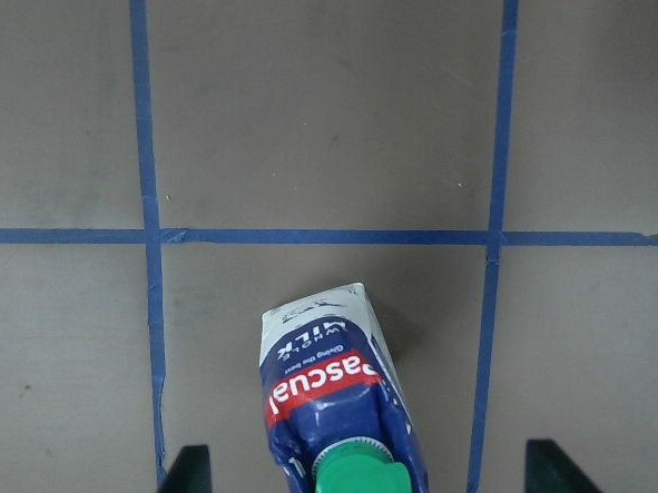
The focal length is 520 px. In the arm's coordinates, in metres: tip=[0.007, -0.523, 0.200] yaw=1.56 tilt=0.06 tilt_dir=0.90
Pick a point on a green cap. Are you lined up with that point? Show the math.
Green cap: pixel (357, 490)
Where the gripper would land: (352, 403)
Error right in the image ≈ -0.001 m
Error up in the image ≈ -0.027 m
Image right, in the arm's axes = (cos(yaw), sin(yaw)) = (cos(1.56), sin(1.56)) = (0.011, 1.000)
Image up, in the arm's axes = (-sin(yaw), cos(yaw)) = (-1.000, 0.011)
Move = error right · image right + error up · image up = -0.001 · (0.011, 1.000) + (-0.027) · (-1.000, 0.011) = (0.027, -0.001) m
Goal = tip + move = (0.007, -0.523) + (0.027, -0.001) = (0.034, -0.524) m
Length of the move = √(0.027² + (-0.001)²) = 0.027 m
Lined up (within 0.02 m)? 0.027 ≥ 0.02, so no
